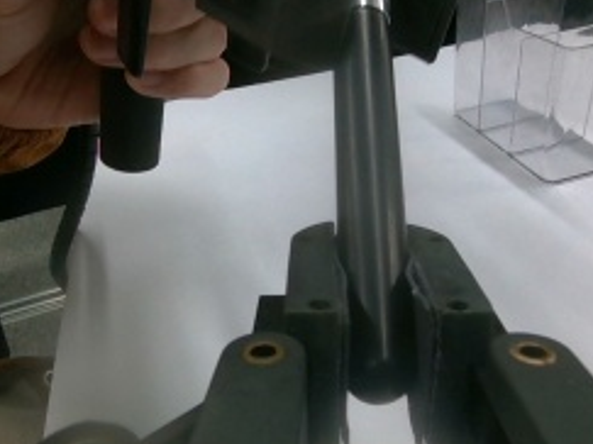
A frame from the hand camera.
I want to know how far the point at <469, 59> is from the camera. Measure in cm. The point at <469, 59> sits 37.6 cm from the camera.
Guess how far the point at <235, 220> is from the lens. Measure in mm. From the viewpoint of this photo, the point at <235, 220> is 338 mm away.
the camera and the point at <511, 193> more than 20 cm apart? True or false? True
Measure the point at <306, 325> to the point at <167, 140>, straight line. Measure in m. The direct distance between the point at <306, 325> and the point at <167, 140> works out to 0.410 m.
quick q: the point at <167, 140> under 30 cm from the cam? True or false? False
